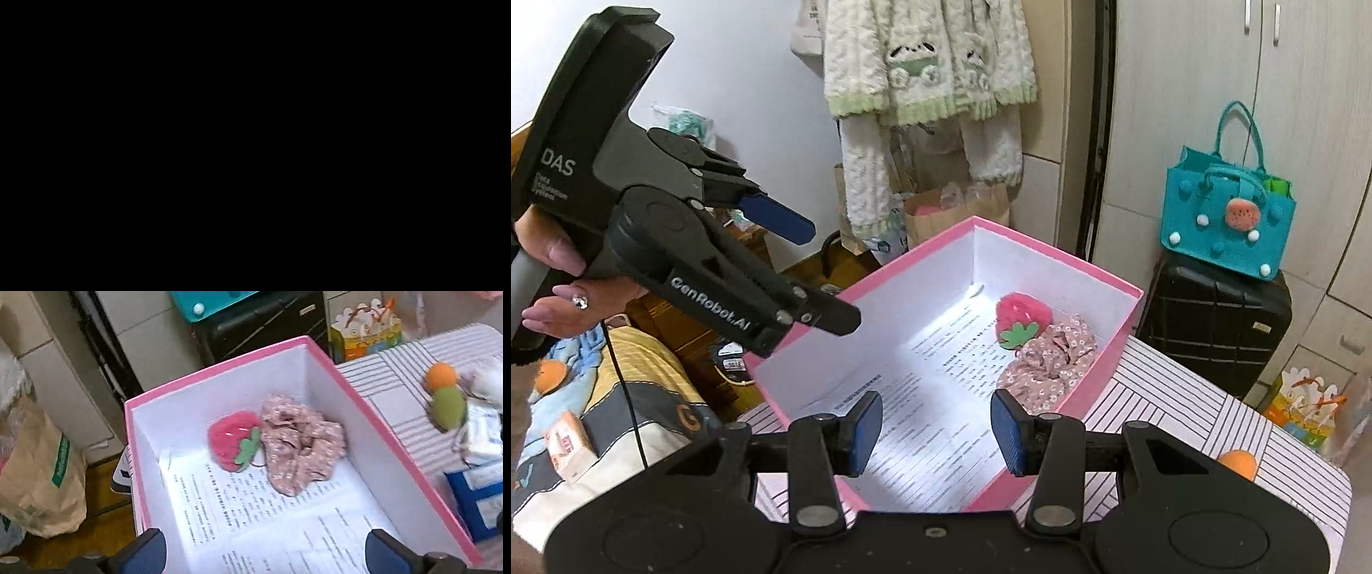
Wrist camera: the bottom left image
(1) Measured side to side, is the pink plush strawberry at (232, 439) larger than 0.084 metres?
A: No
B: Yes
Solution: A
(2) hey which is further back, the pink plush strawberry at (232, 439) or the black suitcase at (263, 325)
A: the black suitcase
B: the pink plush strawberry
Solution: A
